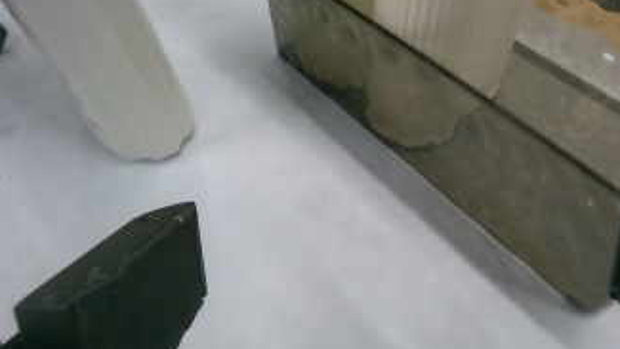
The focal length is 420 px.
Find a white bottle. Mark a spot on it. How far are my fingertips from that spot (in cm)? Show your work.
Where the fingertips would meet: at (402, 214), depth ≈ 11.2 cm
White bottle: at (71, 0), depth ≈ 16.7 cm
Forward = object depth - fingertip depth = 16.7 - 11.2 = 5.5 cm
Right of the fingertips ≈ -12.9 cm
Down from the fingertips ≈ -8.3 cm
Straight-line distance = sqrt(forward^2 + right^2 + down^2) = sqrt(5.5^2 + (-12.9)^2 + (-8.3)^2) = 16.3 cm
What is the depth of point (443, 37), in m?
0.185
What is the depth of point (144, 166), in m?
0.238
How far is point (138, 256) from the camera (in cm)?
6.6
